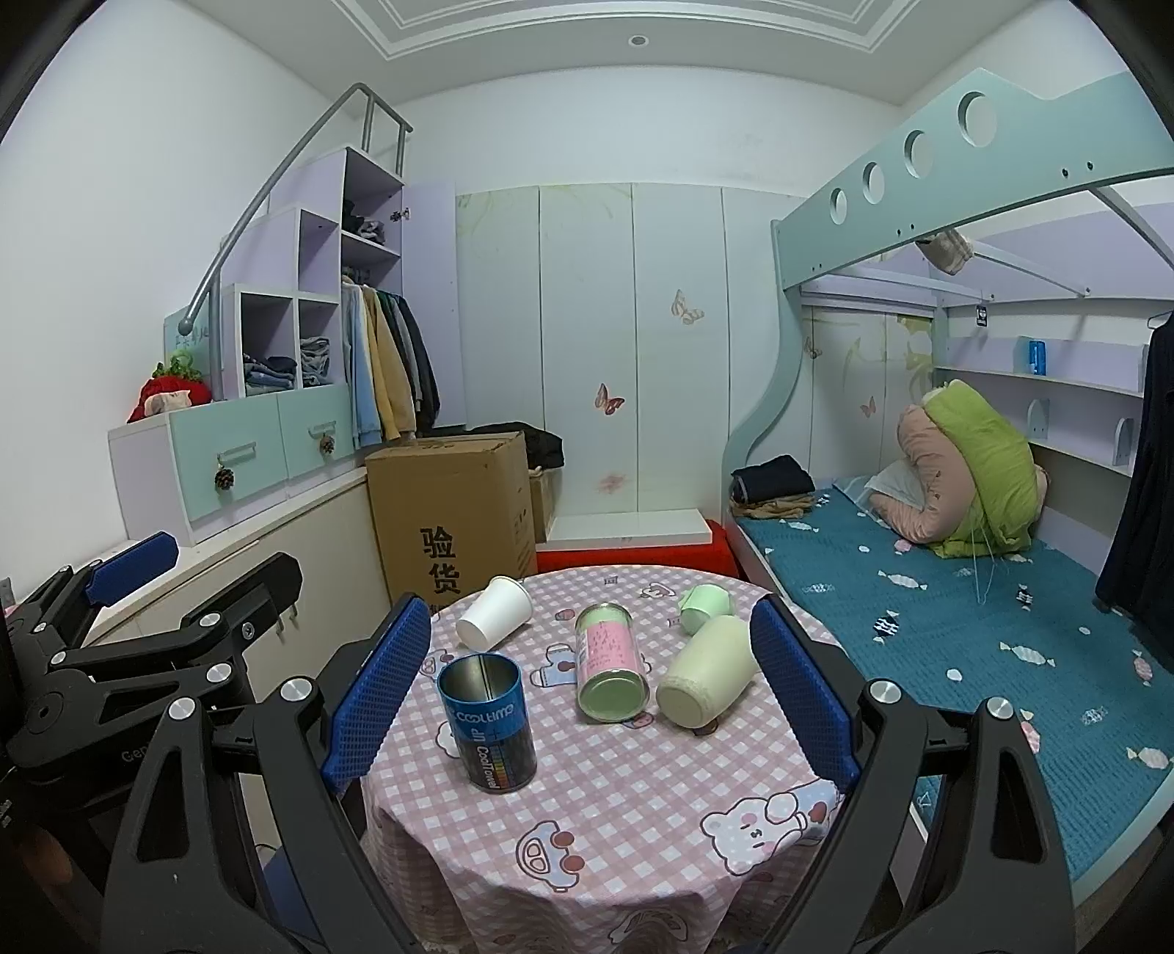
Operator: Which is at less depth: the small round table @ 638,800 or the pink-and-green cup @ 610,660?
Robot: The small round table
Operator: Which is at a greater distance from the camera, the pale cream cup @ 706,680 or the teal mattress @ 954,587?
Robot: The teal mattress
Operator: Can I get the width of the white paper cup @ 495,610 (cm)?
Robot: 6.2 cm
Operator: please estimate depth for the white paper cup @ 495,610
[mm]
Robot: 536 mm
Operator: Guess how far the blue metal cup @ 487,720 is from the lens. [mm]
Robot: 291 mm
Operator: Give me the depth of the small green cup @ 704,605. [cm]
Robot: 52.0 cm
